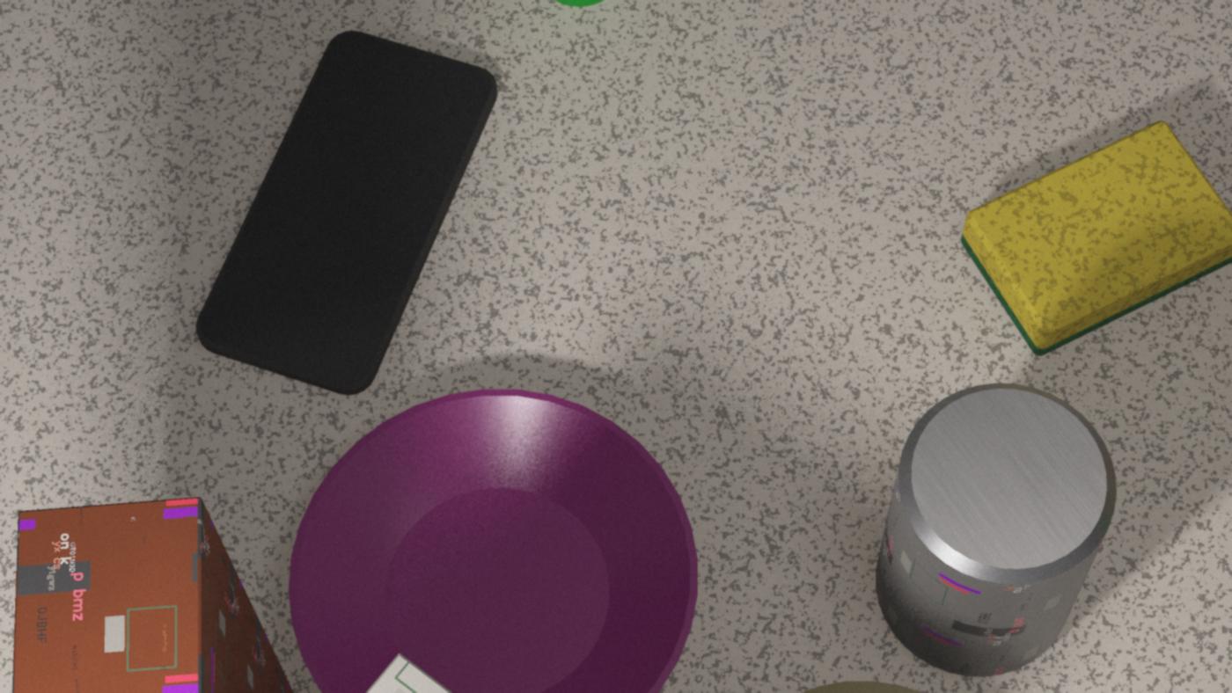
Estimate the distance from the camera to the plate seen at 495,553. Answer: 921 millimetres
Estimate the distance from the camera to the can seen at 993,528. Answer: 809 millimetres
Estimate the distance from the camera to the spot at 122,315. Answer: 973 millimetres
Estimate the distance from the camera to the sponge seen at 1099,237. Answer: 952 millimetres
Estimate the distance from the camera to the phone seen at 348,213. Answer: 981 millimetres
Estimate the distance from the camera to the spot at 289,339. Answer: 957 millimetres
What depth does the camera see the spot at 631,443 at? Answer: 919 millimetres
which one is more distant the spot at 399,32 or the spot at 404,686 Answer: the spot at 399,32
